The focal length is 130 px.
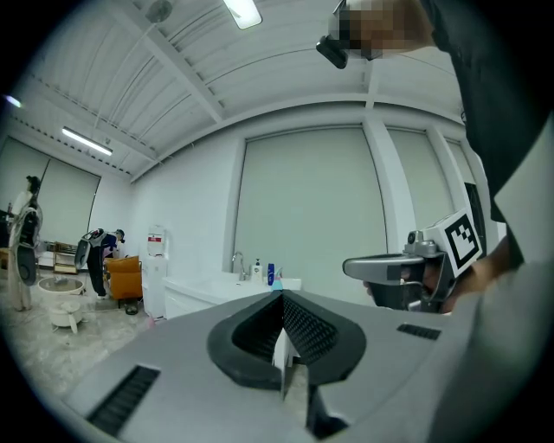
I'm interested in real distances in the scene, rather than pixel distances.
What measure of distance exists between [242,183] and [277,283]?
1.228 metres

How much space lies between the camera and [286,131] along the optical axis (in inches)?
58.40

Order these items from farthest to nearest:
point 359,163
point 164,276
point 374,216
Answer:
point 164,276 > point 359,163 > point 374,216

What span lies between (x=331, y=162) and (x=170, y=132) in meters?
2.587

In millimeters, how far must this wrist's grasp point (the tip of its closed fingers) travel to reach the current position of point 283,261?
1146

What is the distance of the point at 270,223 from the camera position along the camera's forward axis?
1.319 metres

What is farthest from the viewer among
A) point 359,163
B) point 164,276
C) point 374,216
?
point 164,276

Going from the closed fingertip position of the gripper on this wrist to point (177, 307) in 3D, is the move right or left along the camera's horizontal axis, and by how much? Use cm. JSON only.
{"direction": "left", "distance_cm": 73.5}

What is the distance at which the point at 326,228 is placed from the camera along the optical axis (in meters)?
1.161

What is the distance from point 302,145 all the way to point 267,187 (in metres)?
0.662

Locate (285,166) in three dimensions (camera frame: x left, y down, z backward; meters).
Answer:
(-0.070, -0.630, -1.406)

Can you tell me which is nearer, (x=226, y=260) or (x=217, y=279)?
(x=217, y=279)

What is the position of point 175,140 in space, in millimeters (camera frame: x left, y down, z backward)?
(1860, -1468, -1748)

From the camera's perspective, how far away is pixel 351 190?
1.164m

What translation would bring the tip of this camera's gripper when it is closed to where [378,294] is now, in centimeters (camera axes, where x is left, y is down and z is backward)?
(-13.7, 5.3, -3.8)

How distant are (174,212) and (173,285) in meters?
1.284

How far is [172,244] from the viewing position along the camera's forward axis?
1459 mm

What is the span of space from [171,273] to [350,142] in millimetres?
2754

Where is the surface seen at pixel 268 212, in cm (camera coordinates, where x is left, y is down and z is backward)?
(10.6, -10.1, -134.7)

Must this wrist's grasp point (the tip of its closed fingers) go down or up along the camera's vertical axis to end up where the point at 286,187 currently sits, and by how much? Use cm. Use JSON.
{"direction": "up", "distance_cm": 42.3}

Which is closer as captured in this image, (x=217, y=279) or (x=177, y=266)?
(x=217, y=279)

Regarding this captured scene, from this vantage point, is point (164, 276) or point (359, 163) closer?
point (359, 163)

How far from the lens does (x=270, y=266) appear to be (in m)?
1.018

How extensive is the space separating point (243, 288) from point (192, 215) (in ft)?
3.701

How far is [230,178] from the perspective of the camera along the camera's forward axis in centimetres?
136.2

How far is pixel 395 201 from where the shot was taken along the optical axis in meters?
0.877

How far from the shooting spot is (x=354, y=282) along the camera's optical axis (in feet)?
3.288
